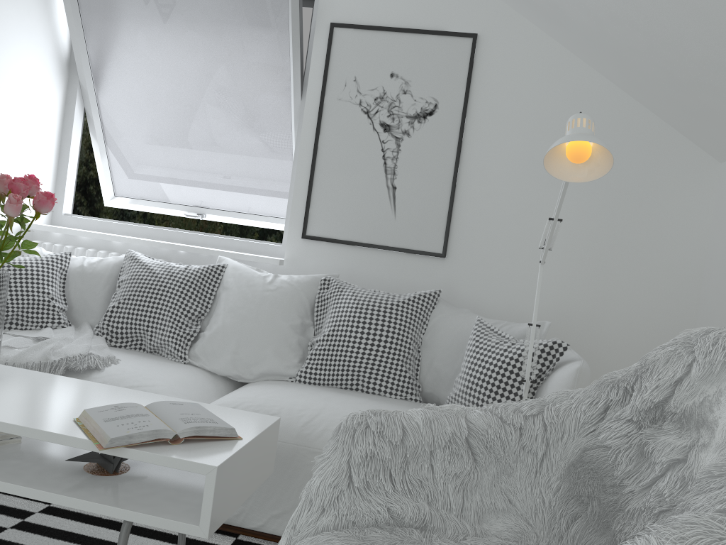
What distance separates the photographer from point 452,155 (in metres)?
3.00

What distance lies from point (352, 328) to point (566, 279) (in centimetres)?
108

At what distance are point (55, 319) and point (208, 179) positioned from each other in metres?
1.30

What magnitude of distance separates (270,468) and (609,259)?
189 cm

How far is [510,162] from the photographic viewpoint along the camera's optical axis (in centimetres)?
297

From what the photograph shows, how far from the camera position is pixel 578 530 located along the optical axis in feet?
4.06

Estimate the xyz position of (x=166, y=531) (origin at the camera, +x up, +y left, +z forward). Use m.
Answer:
(-0.86, 0.66, 2.10)

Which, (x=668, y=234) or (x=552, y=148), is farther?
(x=668, y=234)

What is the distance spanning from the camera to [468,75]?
9.78ft

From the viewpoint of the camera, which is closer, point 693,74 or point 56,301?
point 693,74

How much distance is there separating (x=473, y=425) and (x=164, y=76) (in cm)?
281

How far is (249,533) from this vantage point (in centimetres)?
210

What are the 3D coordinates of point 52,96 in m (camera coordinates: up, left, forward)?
(0.96, 1.68, 3.41)

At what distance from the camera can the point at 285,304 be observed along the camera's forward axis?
8.71 feet

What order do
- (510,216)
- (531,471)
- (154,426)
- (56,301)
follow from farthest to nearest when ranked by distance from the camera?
(510,216) → (56,301) → (154,426) → (531,471)

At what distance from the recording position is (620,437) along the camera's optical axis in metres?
1.26

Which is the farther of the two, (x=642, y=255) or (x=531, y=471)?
(x=642, y=255)

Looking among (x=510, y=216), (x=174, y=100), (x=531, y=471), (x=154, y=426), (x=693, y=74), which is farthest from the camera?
(x=174, y=100)

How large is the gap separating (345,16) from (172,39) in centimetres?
94

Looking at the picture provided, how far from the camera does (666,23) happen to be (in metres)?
2.14

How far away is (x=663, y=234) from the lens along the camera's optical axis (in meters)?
2.85

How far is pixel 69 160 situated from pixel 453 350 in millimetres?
2440

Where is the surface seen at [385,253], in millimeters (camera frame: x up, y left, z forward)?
(92, -109, 3075)
